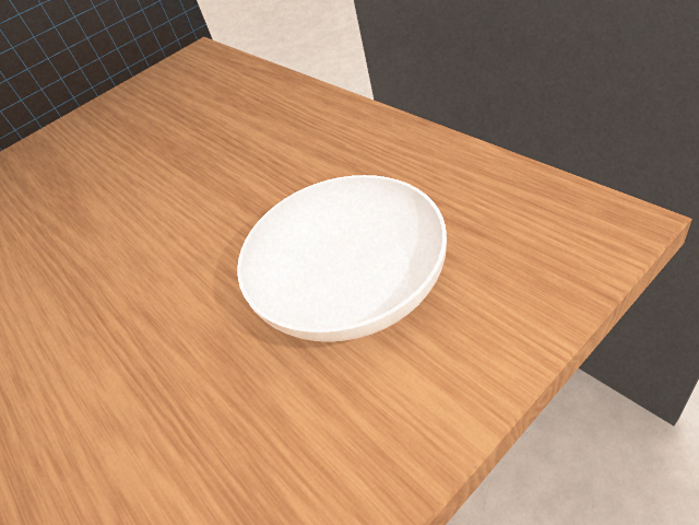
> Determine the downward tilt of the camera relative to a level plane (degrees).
46
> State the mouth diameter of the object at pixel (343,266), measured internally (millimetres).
150
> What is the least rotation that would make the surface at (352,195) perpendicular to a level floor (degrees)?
28
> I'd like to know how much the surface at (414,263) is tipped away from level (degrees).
27
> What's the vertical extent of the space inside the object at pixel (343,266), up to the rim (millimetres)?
35
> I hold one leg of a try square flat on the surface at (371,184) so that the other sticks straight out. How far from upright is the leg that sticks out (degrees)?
82
